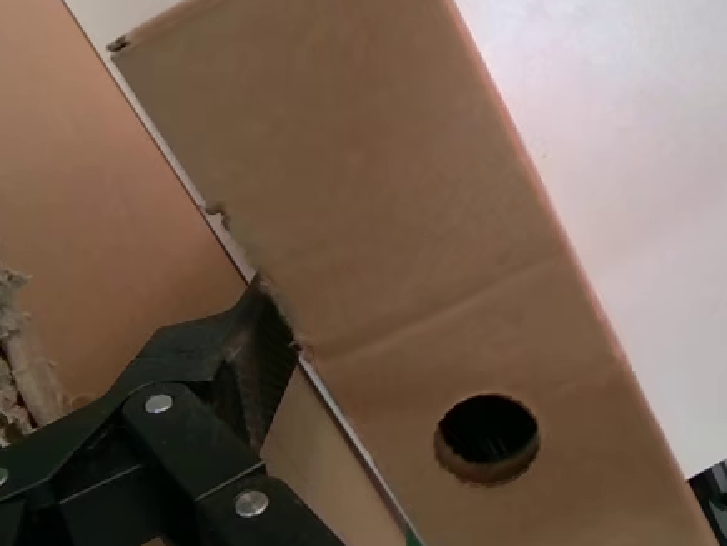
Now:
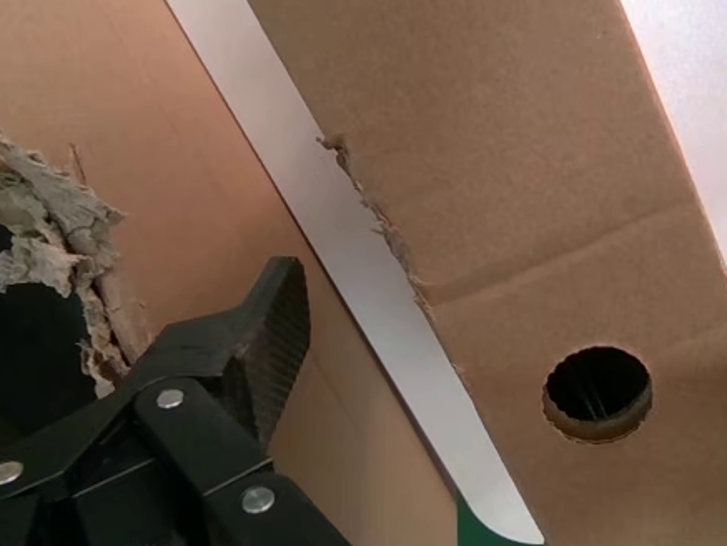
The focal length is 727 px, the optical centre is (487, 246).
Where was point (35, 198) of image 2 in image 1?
out of view
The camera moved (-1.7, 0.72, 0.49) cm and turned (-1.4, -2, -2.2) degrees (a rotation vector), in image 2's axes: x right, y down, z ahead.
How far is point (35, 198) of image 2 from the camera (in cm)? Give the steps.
In image 1: out of view, so can't triangulate
Depth by eye ≈ 15.5 cm
